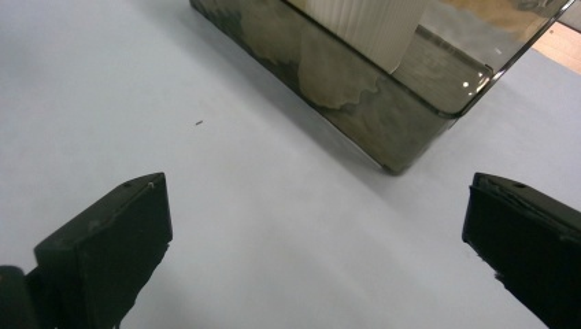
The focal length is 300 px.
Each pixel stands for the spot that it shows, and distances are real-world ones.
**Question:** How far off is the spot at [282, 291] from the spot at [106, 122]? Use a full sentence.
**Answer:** distance from the spot at [106, 122] to the spot at [282, 291] is roughly 0.182m

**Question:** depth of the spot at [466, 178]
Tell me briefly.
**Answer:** The spot at [466, 178] sits 0.216m from the camera.

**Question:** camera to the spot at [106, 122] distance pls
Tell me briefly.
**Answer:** The depth of the spot at [106, 122] is 0.228m.

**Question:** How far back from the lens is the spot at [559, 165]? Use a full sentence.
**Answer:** Looking through the camera, the spot at [559, 165] is about 0.225m away.

